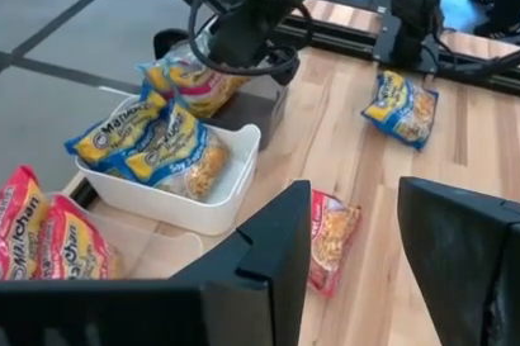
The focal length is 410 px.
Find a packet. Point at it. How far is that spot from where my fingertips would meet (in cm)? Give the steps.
Where the fingertips would meet: at (354, 198), depth ≈ 11.0 cm
Packet: at (401, 112), depth ≈ 66.4 cm
Forward = object depth − fingertip depth = 66.4 − 11.0 = 55.4 cm
Right of the fingertips ≈ 12.7 cm
Down from the fingertips ≈ -4.3 cm
Total distance = √(forward² + right² + down²) = √(55.4² + 12.7² + (-4.3)²) = 57.0 cm
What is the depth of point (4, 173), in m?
1.462
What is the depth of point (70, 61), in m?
1.920
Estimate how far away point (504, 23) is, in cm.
237.9
